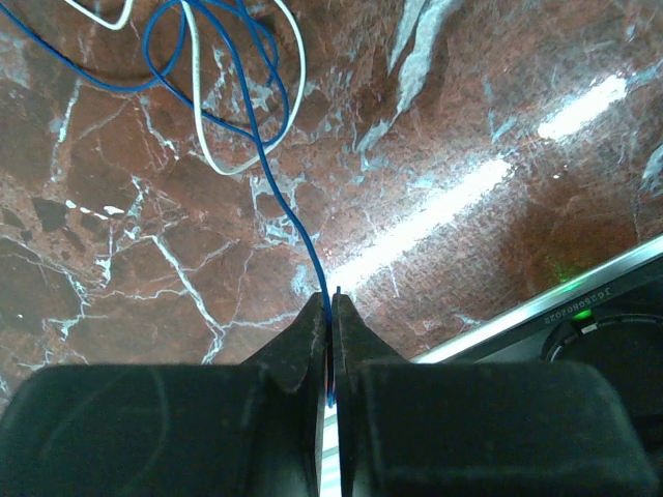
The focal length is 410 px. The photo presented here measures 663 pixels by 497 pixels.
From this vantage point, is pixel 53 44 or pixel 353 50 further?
pixel 53 44

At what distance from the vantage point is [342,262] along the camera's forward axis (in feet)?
0.743

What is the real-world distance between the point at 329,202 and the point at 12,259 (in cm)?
24.0

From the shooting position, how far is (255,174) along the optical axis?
0.208m

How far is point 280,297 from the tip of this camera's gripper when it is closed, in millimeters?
106

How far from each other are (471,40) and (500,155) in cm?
4.9

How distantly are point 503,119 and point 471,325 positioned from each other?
116mm

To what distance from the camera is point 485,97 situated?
167 millimetres

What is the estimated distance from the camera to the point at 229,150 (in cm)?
20.4

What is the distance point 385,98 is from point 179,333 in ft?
0.707

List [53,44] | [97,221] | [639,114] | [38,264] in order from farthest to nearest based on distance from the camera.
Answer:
1. [38,264]
2. [97,221]
3. [53,44]
4. [639,114]

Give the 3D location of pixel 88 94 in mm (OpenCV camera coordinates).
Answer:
(-124, -80, 204)

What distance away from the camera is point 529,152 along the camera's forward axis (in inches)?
6.87

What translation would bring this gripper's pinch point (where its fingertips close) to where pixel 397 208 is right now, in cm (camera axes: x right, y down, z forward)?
(3.7, -3.9, 5.3)

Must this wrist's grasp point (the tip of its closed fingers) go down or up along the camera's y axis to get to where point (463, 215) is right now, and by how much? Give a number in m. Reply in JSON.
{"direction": "up", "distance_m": 0.035}

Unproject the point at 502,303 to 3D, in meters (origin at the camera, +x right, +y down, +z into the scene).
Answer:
(0.091, 0.028, 0.220)

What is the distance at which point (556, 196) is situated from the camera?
0.182 m

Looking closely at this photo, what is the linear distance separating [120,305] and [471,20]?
27.5 cm

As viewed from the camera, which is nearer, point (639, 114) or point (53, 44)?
point (639, 114)

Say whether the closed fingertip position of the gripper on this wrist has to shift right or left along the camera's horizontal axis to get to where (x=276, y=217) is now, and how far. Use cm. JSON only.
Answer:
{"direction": "left", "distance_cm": 2.6}

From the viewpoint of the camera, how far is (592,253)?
194 millimetres

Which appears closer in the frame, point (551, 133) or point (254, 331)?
point (551, 133)

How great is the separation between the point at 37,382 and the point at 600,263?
0.224m

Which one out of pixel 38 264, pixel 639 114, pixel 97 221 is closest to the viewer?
pixel 639 114

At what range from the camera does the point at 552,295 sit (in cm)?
21.0

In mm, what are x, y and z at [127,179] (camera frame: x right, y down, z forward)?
(-116, -40, 227)

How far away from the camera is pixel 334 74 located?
0.174 m
